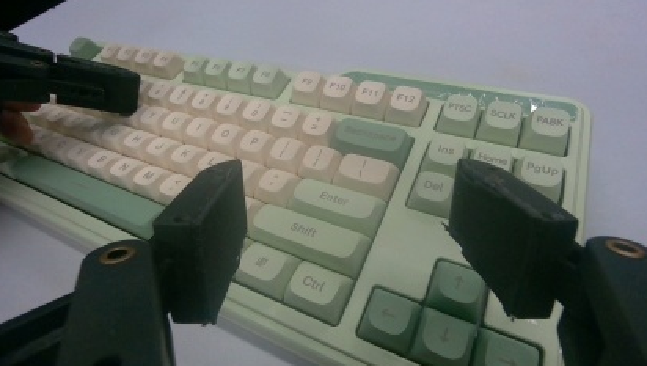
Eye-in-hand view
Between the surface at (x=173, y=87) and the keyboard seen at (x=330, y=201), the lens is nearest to the keyboard seen at (x=330, y=201).
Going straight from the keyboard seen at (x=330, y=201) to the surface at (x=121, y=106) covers 0.141m.
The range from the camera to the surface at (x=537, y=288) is 0.071m.
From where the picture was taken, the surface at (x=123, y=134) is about 0.200m away.
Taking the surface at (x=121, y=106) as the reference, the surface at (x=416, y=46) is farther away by 0.069m.
